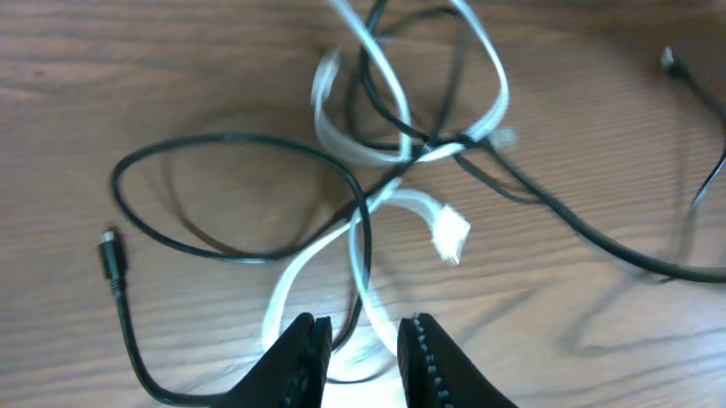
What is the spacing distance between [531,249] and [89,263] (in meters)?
0.28

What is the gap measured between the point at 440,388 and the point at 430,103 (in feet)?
0.73

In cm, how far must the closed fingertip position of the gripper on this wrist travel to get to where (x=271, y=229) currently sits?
15.1

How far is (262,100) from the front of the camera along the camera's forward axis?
0.783ft

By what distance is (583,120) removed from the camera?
0.28 metres

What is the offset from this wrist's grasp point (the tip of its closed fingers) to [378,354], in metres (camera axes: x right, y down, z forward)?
(0.009, 0.063, 0.142)

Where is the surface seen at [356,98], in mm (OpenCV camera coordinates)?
(-6, -72, 250)

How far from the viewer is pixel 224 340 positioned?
223 millimetres

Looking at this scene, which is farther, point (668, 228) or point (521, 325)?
point (668, 228)

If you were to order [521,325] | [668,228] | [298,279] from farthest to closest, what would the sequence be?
[668,228]
[521,325]
[298,279]

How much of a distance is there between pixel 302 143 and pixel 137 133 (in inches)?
3.93

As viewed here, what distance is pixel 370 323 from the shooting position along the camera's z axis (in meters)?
0.24

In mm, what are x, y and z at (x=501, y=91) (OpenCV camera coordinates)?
(99, -83, 269)

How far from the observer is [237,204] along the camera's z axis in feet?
0.76

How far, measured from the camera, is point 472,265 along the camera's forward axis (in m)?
0.25

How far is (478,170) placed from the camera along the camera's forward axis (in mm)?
260

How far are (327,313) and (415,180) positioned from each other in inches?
4.14

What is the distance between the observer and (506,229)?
0.853 ft

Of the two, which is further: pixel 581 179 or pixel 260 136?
pixel 581 179

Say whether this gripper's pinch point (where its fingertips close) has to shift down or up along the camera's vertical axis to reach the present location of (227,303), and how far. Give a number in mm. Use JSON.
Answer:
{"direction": "down", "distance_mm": 27}

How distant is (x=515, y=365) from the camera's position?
253mm

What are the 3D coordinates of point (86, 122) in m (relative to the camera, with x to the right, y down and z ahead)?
(-0.168, -0.049, 0.220)

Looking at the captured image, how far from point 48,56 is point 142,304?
16.0cm

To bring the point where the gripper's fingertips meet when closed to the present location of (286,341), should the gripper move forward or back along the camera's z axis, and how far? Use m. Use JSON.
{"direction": "back", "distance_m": 0.020}

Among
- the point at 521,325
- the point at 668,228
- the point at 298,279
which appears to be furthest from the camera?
the point at 668,228

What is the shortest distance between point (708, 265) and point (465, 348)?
211mm

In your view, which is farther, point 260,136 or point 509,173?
point 509,173
